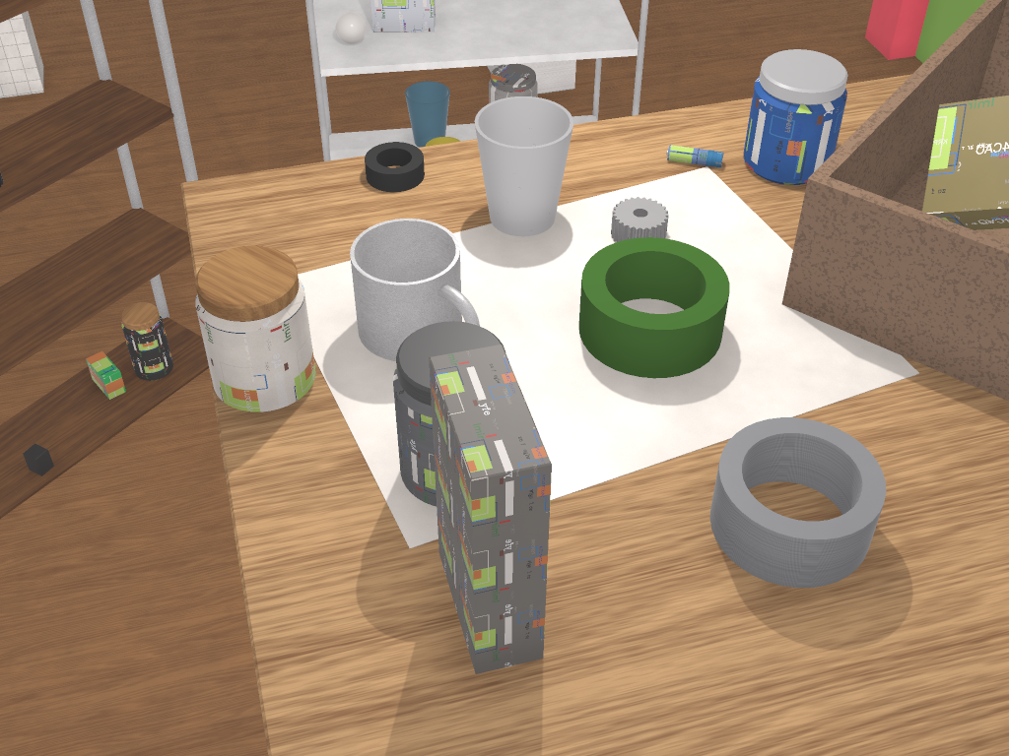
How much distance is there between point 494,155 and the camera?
0.98 metres

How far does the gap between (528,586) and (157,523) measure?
147.1 centimetres

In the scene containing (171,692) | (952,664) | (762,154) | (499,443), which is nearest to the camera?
(499,443)

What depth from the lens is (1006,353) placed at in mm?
870

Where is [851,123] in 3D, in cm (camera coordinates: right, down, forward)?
(33.6, -24.6, 117.3)

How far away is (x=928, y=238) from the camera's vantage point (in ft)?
2.81

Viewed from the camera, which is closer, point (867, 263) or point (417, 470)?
point (417, 470)

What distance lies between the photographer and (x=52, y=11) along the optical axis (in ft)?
10.99

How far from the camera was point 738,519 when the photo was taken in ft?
2.48

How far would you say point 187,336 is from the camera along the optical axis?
2352 millimetres

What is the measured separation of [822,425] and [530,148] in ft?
1.07

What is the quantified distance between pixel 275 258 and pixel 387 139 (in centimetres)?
150.4

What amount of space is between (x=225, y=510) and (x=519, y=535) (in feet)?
4.86

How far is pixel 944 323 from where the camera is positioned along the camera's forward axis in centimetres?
88.8

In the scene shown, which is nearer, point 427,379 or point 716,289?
point 427,379

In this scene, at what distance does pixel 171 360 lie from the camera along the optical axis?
2271mm

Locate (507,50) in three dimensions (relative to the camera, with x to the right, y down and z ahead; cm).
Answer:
(0.6, -52.6, 194.5)
